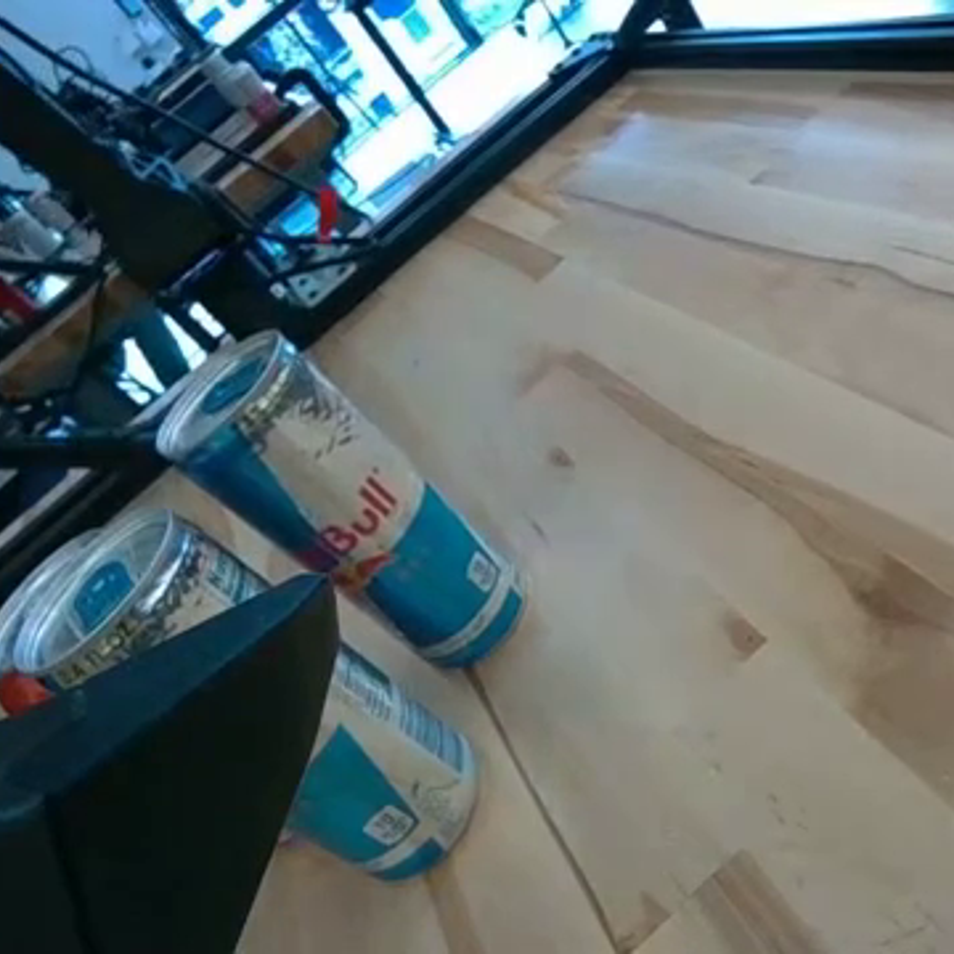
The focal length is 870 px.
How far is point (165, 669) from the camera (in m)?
0.080
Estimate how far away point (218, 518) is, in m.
0.566
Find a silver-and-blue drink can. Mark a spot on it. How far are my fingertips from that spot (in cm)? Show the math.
Where the fingertips would meet: at (673, 626), depth ≈ 10.9 cm
Silver-and-blue drink can: at (268, 438), depth ≈ 25.6 cm
Forward = object depth - fingertip depth = 25.6 - 10.9 = 14.7 cm
Right of the fingertips ≈ -10.5 cm
Down from the fingertips ≈ -3.0 cm
Distance = sqrt(forward^2 + right^2 + down^2) = sqrt(14.7^2 + (-10.5)^2 + (-3.0)^2) = 18.3 cm
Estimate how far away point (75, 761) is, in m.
0.063
